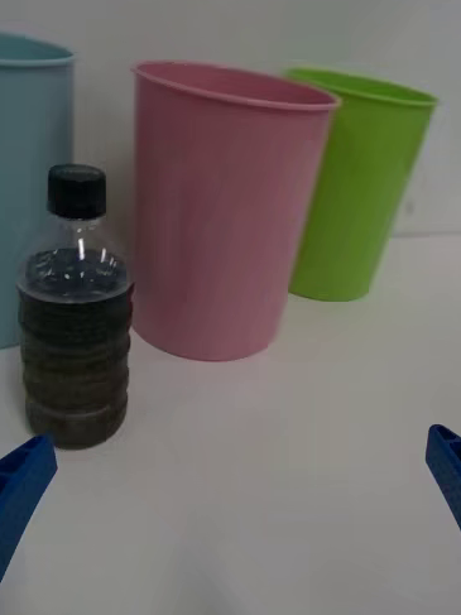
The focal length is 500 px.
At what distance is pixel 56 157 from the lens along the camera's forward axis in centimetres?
37.0

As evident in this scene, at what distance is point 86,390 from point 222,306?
0.14 metres

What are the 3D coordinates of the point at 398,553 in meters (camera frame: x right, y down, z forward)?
(0.098, 0.144, 0.287)

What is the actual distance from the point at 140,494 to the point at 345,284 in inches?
13.06

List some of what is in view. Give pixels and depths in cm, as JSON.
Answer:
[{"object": "pink bin", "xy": [225, 206], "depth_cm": 35.9}, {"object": "bottle", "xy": [77, 310], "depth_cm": 27.9}]

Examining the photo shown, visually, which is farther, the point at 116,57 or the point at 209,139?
the point at 116,57

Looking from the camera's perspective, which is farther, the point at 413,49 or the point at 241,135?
the point at 413,49

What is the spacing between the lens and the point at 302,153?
35.4cm

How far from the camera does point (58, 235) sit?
0.910 feet

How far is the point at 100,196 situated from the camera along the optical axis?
0.27m

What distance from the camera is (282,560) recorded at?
0.906ft

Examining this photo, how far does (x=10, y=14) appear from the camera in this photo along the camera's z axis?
16.90 inches

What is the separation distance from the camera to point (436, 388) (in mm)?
439

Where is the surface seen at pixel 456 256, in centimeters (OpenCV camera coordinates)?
(33.6, -7.5, 72.5)

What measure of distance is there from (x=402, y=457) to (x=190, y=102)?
0.946ft

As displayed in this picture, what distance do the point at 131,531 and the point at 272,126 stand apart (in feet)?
0.87

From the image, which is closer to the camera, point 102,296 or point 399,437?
point 102,296

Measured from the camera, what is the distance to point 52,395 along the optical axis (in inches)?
12.26
